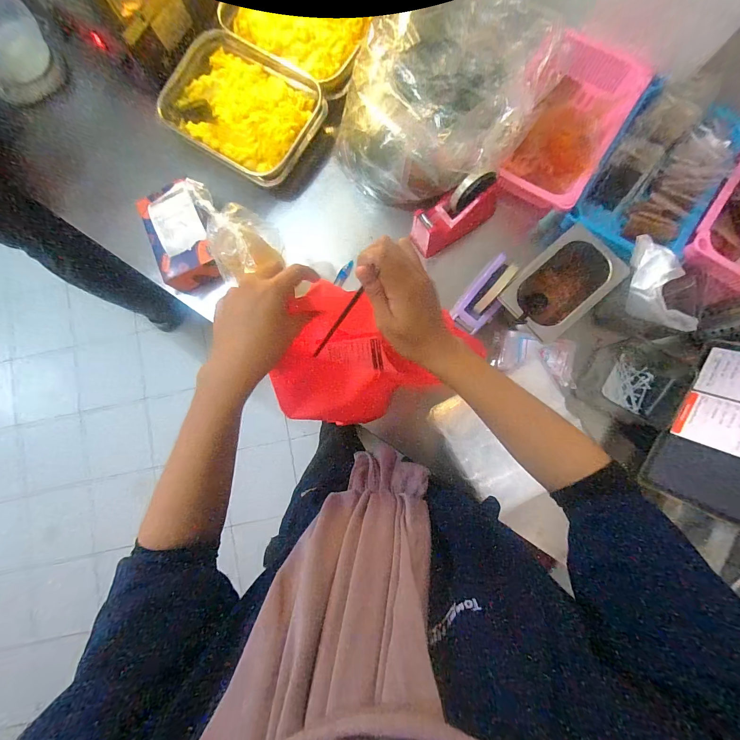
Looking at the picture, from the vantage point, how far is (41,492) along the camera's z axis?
1324 millimetres

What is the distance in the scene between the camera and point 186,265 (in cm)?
57.6

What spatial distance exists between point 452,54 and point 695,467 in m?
0.709

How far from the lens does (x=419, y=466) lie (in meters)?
0.446

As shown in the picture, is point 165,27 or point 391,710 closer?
point 391,710

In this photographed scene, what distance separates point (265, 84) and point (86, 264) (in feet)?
2.651

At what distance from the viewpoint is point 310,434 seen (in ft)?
4.572

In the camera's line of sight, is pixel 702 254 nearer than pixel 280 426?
Yes

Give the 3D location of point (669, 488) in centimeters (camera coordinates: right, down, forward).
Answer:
(43.6, 17.3, 48.1)

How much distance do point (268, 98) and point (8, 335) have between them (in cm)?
159.0

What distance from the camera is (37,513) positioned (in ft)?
4.316

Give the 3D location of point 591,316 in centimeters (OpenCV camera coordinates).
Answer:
(36.2, -8.7, 54.0)

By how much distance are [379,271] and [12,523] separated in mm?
1800

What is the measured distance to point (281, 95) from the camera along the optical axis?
588 millimetres

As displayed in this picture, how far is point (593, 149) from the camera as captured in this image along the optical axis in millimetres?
532

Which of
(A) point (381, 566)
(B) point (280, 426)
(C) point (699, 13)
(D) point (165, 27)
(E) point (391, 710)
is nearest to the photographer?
(E) point (391, 710)

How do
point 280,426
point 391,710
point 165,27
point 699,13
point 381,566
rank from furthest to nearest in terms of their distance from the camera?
point 280,426
point 165,27
point 699,13
point 381,566
point 391,710

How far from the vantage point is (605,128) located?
586mm

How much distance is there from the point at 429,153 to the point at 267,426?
109.6 cm

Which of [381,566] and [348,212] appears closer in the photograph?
[381,566]

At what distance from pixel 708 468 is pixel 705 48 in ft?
2.035

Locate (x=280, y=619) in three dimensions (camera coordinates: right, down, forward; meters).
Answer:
(-0.052, 0.145, 0.192)

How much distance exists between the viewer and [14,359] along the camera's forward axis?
1.377m
